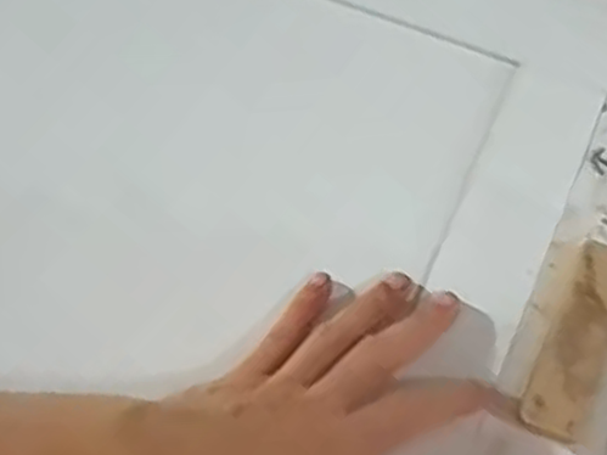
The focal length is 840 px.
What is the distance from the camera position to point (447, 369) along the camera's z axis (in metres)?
0.41

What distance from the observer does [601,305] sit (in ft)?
1.28

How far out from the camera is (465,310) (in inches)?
16.29

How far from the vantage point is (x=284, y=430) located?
0.35m

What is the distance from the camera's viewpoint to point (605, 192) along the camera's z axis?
426mm

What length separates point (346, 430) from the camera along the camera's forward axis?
0.36 metres

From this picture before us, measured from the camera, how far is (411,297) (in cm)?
42.2

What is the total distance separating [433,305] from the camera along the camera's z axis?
1.359 ft
